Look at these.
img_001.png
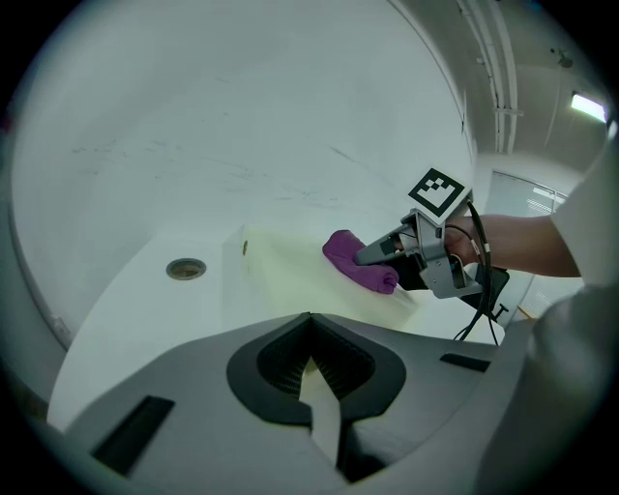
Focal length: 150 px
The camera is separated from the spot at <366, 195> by 47.6 centimetres.
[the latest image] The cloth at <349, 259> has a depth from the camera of 25.2 centimetres.
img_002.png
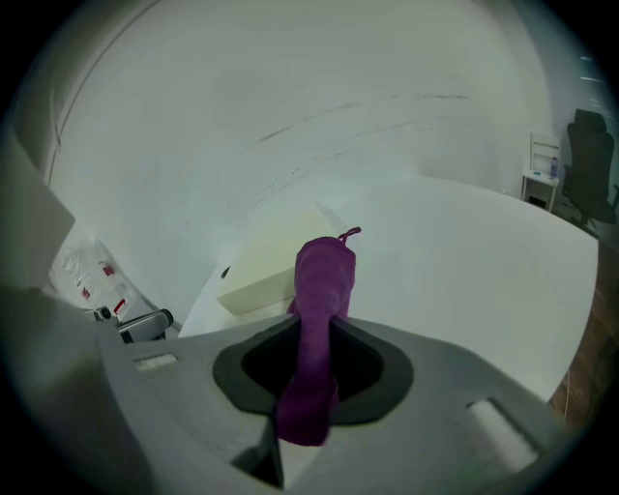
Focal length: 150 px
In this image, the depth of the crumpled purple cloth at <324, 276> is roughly 11.0 centimetres.
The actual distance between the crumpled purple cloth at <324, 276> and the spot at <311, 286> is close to 1.2 centimetres.
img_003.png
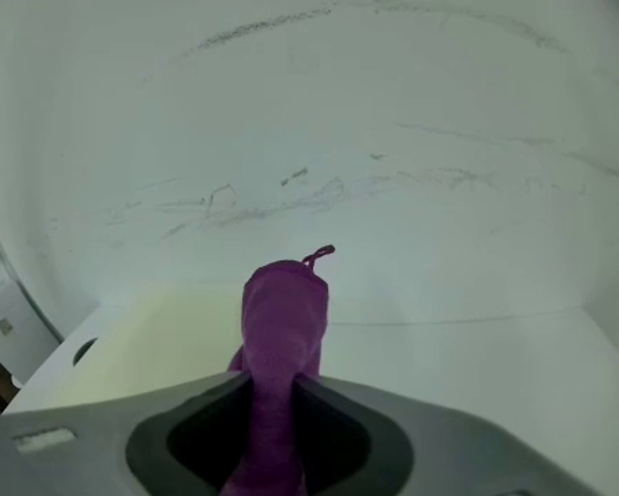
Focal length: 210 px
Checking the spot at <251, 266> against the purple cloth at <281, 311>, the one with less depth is the purple cloth at <281, 311>.
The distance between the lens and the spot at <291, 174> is 18.1 centimetres.
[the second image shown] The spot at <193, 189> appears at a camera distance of 41.3 centimetres.
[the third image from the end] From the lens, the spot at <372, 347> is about 6.3 centimetres away.
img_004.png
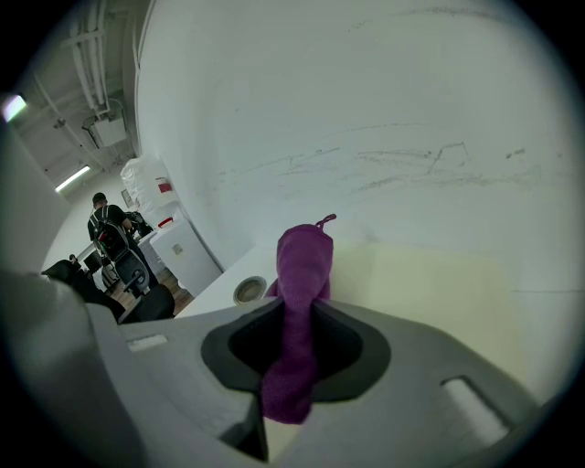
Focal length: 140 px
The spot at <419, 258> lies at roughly 13.2 centimetres from the camera.
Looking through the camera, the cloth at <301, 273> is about 10.5 centimetres away.
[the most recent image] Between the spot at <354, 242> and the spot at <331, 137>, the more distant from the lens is the spot at <354, 242>.
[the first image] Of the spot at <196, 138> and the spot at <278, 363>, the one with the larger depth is the spot at <196, 138>.
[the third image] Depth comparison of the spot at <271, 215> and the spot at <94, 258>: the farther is the spot at <94, 258>.
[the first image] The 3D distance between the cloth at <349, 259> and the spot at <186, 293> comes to 26.1 centimetres.
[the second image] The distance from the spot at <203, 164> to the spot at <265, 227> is 30.7 centimetres.
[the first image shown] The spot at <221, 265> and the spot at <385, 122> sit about 66.4 centimetres from each other.
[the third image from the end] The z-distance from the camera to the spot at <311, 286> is 10.7 centimetres.
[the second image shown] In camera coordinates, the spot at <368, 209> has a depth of 40.2 centimetres.
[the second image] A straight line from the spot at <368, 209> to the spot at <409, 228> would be 15.6 centimetres long.
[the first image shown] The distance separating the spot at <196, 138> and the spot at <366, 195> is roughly 50.4 centimetres.
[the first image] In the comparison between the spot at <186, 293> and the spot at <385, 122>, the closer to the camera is the spot at <186, 293>.
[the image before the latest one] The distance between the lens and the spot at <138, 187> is 18.9 centimetres.
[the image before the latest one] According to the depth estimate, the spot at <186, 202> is 19.6 centimetres from the camera.
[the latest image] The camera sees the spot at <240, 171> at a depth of 24.4 centimetres.
